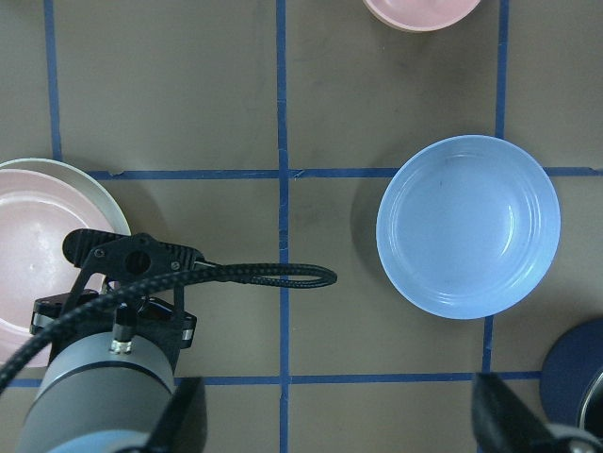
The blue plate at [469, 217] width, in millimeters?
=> Around 198 millimeters
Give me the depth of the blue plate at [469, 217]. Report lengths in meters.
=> Around 0.491 meters
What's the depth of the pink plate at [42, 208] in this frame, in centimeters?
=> Around 47.9 centimeters
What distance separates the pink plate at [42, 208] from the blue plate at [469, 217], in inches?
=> Around 18.6 inches
